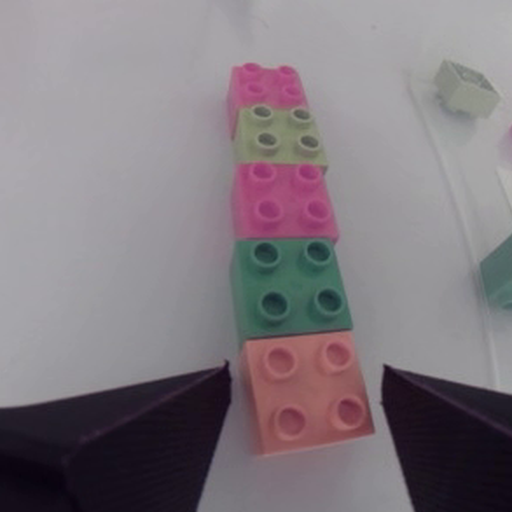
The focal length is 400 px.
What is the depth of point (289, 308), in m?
0.111
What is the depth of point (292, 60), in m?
0.209
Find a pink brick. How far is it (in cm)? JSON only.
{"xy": [282, 200], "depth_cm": 13.2}
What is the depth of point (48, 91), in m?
0.152
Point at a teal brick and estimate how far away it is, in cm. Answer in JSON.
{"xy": [285, 278], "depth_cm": 11.8}
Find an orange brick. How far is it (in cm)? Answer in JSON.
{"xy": [301, 371], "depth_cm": 10.5}
